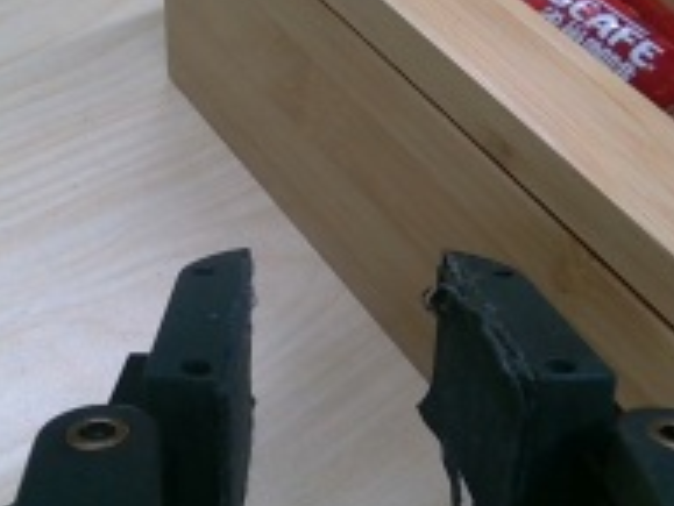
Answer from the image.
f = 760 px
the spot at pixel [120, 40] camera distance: 0.256 m
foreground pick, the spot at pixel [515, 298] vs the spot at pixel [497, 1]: the spot at pixel [515, 298]
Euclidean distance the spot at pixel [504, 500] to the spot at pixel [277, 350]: 0.120 m
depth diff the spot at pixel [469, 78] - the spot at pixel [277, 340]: -0.062 m
